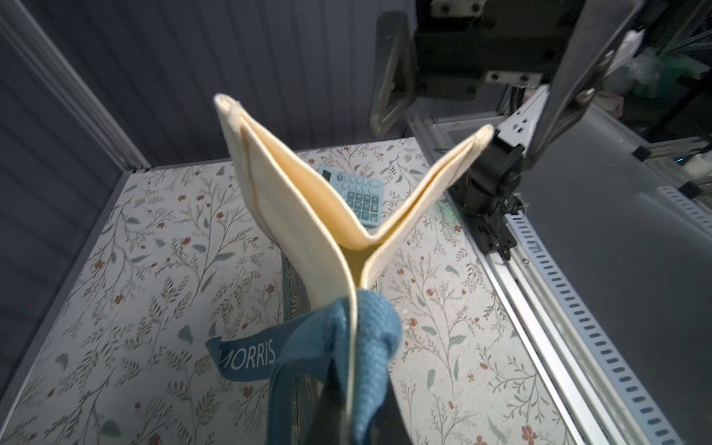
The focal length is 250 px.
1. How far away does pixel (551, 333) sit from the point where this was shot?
Roughly 382 mm from the viewpoint.
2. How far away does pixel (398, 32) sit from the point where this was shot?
Roughly 159 mm from the viewpoint.
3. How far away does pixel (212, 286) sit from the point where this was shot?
Roughly 426 mm from the viewpoint.
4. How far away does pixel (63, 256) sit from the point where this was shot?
Roughly 451 mm from the viewpoint.
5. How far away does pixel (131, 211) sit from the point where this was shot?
Roughly 518 mm from the viewpoint.
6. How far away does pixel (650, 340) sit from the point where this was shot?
Roughly 373 mm from the viewpoint.
